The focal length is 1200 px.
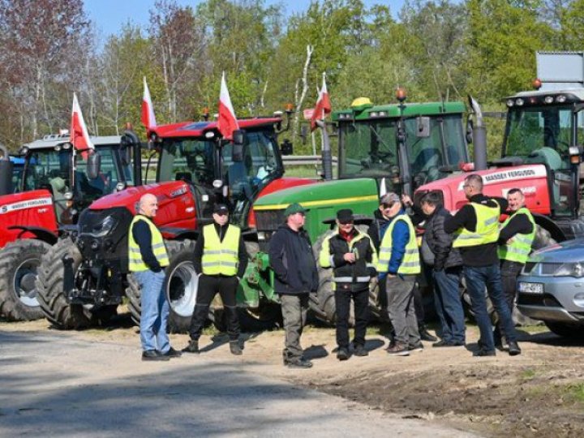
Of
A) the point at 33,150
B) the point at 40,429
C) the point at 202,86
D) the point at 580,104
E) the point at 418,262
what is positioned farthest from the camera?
the point at 202,86

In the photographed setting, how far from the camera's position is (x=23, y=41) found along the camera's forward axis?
1587 inches

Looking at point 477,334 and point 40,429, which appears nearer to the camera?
point 40,429

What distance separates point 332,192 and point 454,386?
5.75m

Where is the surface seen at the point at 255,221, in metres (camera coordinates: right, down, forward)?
(-0.53, 0.04, 17.09)

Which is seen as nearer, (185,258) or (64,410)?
(64,410)

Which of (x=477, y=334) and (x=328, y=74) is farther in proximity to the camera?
(x=328, y=74)

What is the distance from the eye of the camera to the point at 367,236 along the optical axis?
45.4 ft

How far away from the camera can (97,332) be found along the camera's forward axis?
17.5m

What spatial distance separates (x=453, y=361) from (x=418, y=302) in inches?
77.6

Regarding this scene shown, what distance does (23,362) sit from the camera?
13.9 meters

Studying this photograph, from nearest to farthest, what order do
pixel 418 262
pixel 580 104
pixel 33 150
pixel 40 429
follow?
pixel 40 429 → pixel 418 262 → pixel 580 104 → pixel 33 150

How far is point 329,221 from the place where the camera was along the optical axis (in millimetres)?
15875

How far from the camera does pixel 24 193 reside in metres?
20.4

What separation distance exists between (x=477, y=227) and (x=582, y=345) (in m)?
2.26

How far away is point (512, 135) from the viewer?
17.0 meters

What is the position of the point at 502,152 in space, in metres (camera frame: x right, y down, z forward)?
(3.00, -0.94, 17.11)

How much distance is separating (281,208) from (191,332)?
254 centimetres

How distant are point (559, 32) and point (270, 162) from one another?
78.4 ft

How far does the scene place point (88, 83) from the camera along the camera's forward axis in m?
42.5

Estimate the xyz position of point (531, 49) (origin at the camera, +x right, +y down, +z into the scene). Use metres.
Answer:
(8.11, -5.75, 40.59)

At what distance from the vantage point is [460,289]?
48.9 ft

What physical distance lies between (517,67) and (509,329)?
28.5m
